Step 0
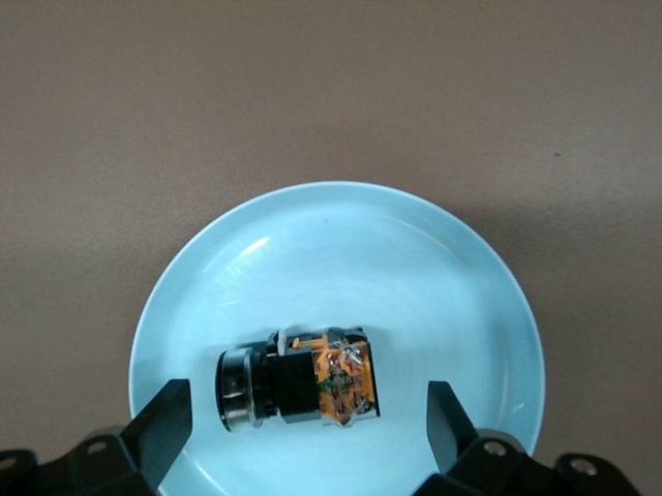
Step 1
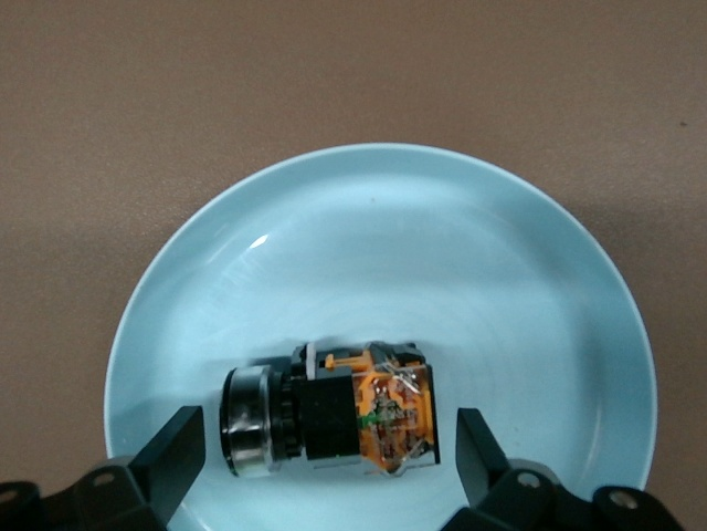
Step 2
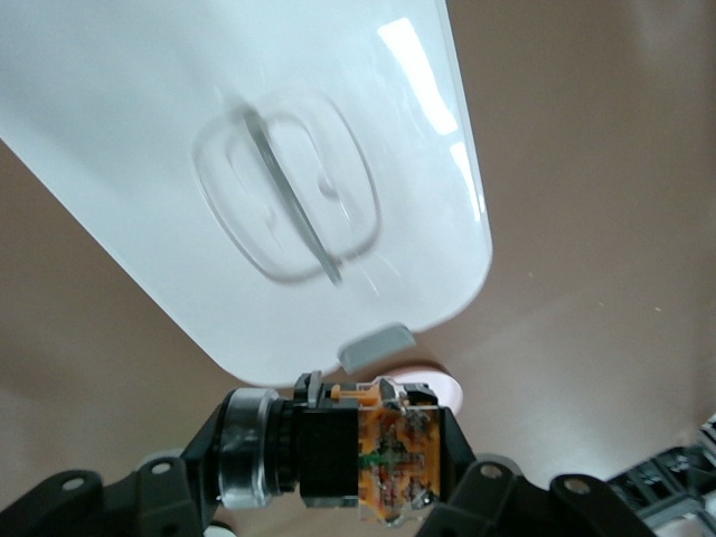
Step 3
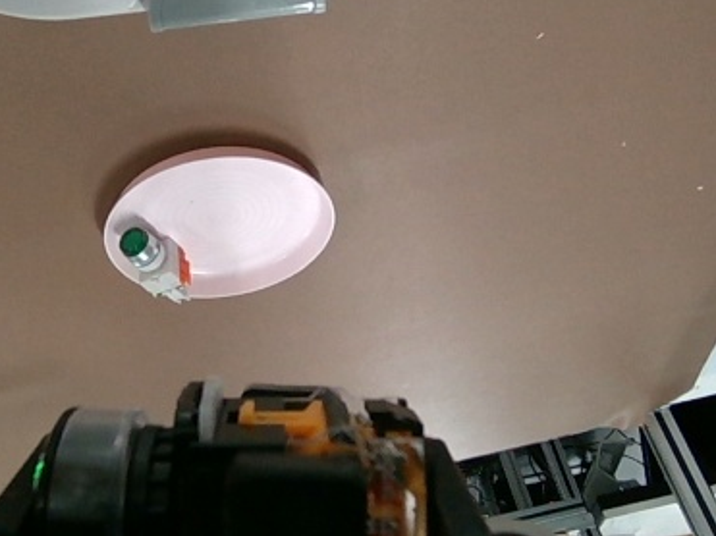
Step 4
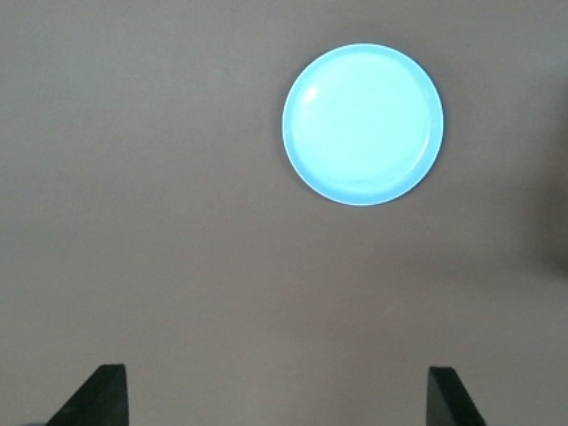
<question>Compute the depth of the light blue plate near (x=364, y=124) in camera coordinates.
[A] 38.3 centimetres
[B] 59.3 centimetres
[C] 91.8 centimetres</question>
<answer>[B]</answer>
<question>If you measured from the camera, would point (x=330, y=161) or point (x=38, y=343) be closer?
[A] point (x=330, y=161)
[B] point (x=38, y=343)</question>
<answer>[A]</answer>
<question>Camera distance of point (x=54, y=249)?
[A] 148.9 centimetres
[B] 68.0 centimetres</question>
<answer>[B]</answer>
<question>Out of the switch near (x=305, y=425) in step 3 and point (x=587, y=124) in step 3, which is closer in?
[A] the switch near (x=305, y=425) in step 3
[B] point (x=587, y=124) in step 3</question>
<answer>[A]</answer>
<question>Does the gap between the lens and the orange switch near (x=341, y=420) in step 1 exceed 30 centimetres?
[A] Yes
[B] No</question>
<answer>[B]</answer>
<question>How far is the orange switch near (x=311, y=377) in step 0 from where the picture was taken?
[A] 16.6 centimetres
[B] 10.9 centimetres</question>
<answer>[A]</answer>
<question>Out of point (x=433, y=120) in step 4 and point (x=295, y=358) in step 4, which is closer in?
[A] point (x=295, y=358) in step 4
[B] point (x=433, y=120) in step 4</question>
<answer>[B]</answer>
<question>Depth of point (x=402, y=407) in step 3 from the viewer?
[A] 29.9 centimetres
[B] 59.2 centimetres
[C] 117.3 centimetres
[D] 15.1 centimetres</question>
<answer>[D]</answer>
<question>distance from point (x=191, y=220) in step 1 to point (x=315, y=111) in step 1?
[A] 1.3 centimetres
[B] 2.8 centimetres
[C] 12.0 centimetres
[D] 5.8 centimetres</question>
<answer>[D]</answer>
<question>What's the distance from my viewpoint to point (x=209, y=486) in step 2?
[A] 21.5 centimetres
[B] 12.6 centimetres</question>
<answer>[B]</answer>
